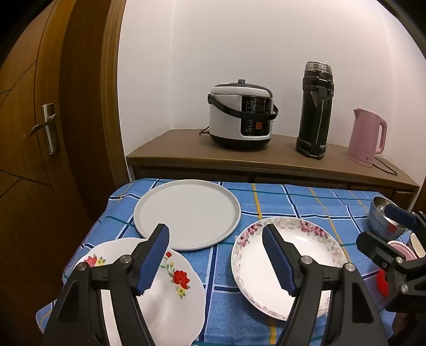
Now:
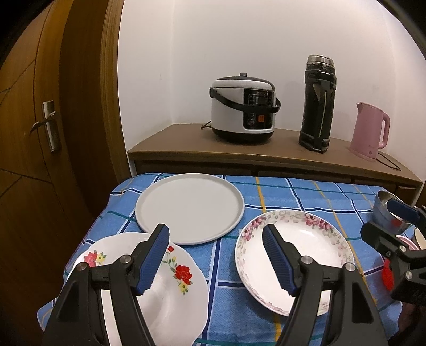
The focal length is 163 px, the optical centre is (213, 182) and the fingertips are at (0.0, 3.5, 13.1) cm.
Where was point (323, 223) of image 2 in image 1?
[317, 229]
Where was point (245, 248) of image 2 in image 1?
[241, 254]
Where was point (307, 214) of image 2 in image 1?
[302, 221]
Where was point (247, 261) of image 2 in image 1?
[242, 267]
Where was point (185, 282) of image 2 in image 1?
[182, 287]
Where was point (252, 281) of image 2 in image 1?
[248, 286]
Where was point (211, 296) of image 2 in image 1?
[207, 300]
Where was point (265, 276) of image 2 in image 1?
[260, 281]
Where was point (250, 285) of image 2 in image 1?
[245, 290]
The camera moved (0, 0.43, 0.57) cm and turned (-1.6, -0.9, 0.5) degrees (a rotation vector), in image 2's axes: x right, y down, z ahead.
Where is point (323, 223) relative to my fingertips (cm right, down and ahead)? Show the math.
Same point in image 1: (317, 229)
Lens distortion: too large to triangulate
Depth by eye: about 20.2 cm
Right of the camera: about 16.7 cm
Down from the camera: about 6.3 cm
From the fingertips = (right, down, depth) - fingertips = (16.7, 6.3, 20.2) - (0.0, 3.5, 13.1) = (16.7, 2.8, 7.1) cm
Would the fingertips close on that exact spot? no
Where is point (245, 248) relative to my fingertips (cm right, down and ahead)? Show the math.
Same point in image 1: (241, 254)
Lens distortion: small
Corrected for the turn = (241, 254) rotated by (1.6, 0.9, -0.5) degrees = (244, 249)
Shift in x = 244 - 245 = -1 px, too small to triangulate
Depth by eye: about 18.2 cm
Right of the camera: about 3.9 cm
Down from the camera: about 8.0 cm
From the fingertips = (right, down, depth) - fingertips = (3.9, 8.0, 18.2) - (0.0, 3.5, 13.1) = (3.9, 4.5, 5.1) cm
Would the fingertips close on that exact spot? no
